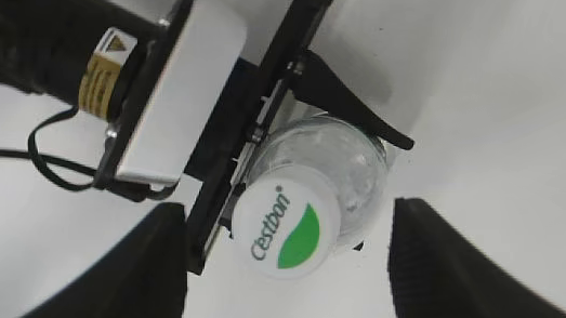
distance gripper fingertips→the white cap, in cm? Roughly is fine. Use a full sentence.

Distance from the claw tips to the white cap is estimated at 2 centimetres.

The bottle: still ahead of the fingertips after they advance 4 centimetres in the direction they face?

No

